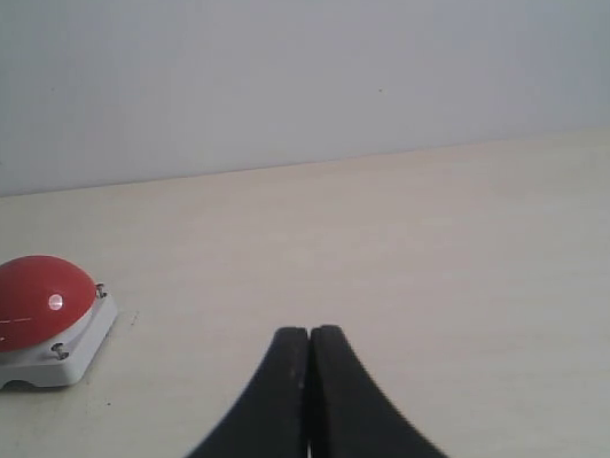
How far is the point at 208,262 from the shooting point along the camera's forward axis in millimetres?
516

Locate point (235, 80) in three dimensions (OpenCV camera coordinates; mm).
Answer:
(-76, -162, 614)

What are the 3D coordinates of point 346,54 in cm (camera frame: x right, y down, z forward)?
(4.5, -18.6, 60.0)

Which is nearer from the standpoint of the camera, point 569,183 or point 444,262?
point 444,262

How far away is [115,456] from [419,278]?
0.830 ft

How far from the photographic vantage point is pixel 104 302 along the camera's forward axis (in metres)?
0.443

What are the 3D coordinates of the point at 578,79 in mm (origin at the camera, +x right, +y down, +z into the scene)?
(301, -164, 623)

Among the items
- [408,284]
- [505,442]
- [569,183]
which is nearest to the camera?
[505,442]

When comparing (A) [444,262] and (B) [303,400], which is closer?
(B) [303,400]

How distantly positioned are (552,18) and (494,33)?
58 millimetres

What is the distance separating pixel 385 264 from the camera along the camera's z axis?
480 millimetres

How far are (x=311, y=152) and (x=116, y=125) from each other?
0.225m

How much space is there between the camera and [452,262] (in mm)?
472

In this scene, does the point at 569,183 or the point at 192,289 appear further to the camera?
the point at 569,183

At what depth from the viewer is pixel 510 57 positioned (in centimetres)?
60.6

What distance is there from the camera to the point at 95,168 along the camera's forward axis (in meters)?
0.675

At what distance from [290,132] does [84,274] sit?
30.6 cm

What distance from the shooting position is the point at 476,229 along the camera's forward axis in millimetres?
510

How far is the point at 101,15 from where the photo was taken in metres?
0.570

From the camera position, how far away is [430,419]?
1.112 ft

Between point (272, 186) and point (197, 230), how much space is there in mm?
108

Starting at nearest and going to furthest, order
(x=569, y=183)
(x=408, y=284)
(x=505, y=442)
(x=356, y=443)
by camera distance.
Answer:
(x=356, y=443) → (x=505, y=442) → (x=408, y=284) → (x=569, y=183)

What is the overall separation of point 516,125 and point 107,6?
1.522ft
